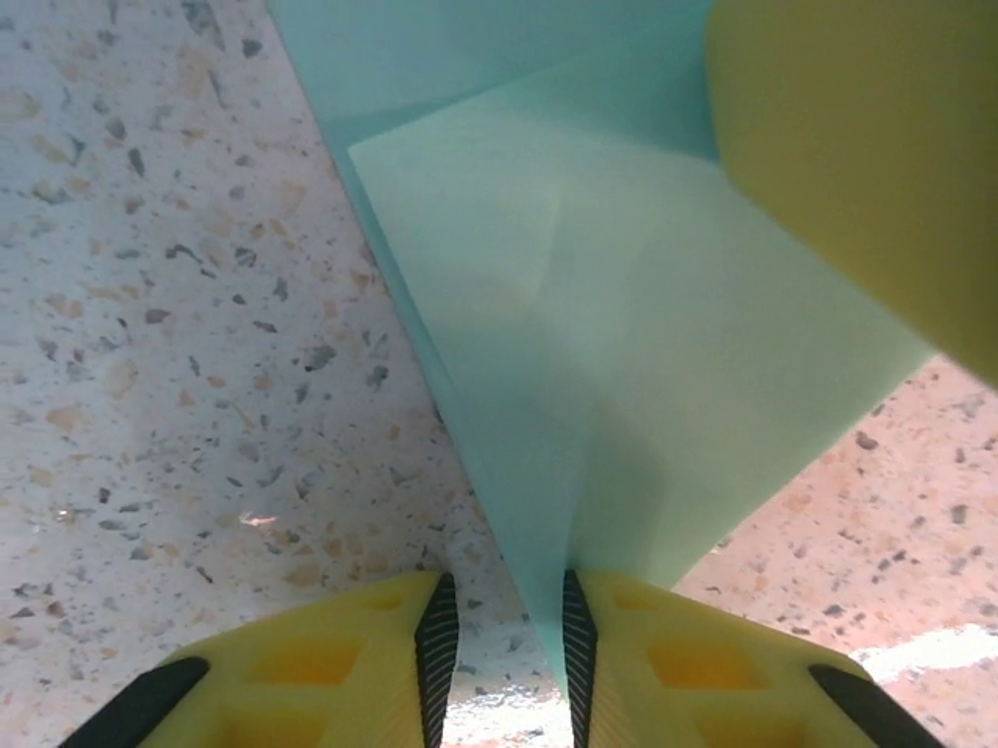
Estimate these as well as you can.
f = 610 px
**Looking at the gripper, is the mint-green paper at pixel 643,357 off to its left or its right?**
Right

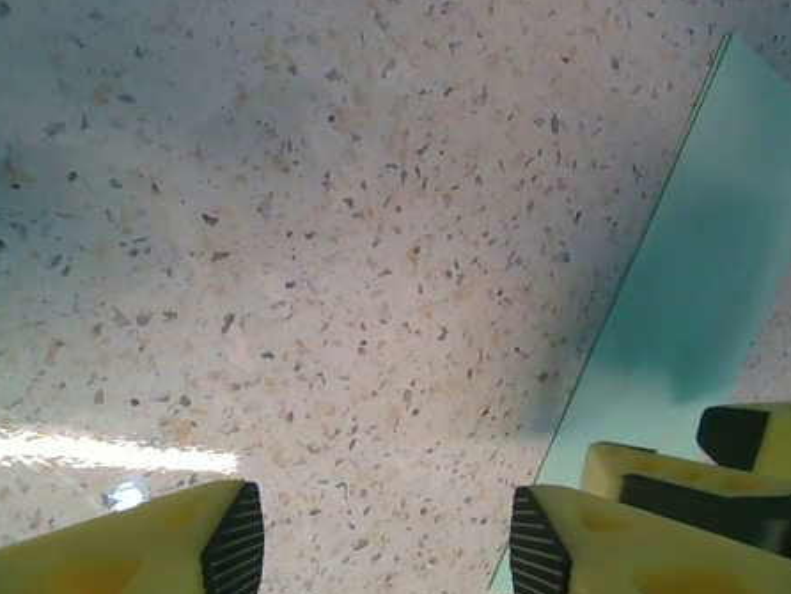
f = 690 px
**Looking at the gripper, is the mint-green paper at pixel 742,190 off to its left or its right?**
Right

